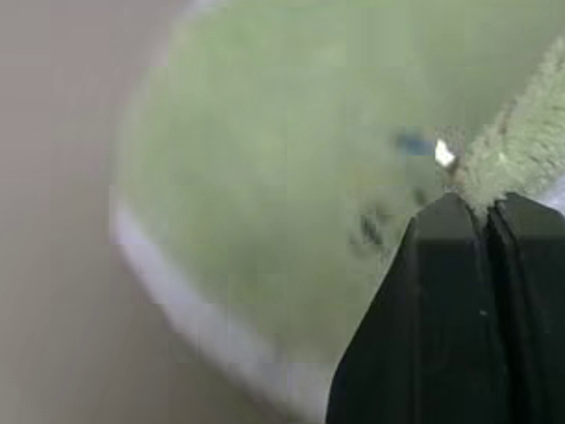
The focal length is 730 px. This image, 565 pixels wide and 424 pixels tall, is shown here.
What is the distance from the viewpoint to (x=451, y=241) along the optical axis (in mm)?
78

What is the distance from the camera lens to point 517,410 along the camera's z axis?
63mm

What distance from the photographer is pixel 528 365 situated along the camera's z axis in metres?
0.06

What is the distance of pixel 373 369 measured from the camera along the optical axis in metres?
0.07

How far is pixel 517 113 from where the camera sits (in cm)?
9.9

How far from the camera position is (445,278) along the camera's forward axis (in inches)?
2.84
